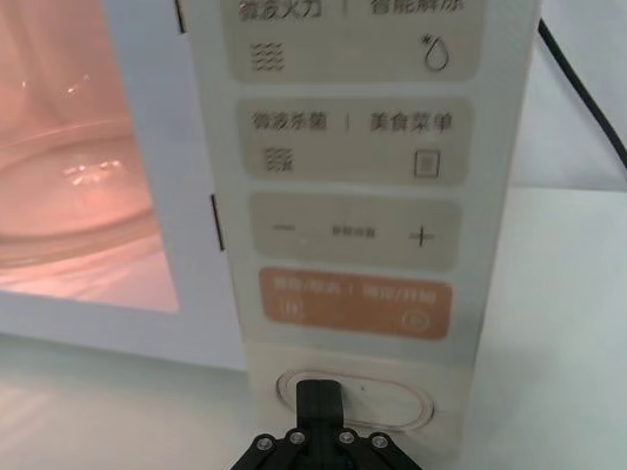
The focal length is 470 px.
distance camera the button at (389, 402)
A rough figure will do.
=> 164 mm
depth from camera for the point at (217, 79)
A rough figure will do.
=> 117 mm
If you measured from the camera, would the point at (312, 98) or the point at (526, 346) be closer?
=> The point at (312, 98)
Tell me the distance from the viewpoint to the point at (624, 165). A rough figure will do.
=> 379 mm
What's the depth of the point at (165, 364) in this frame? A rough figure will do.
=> 246 mm
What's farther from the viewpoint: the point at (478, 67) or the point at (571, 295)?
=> The point at (571, 295)
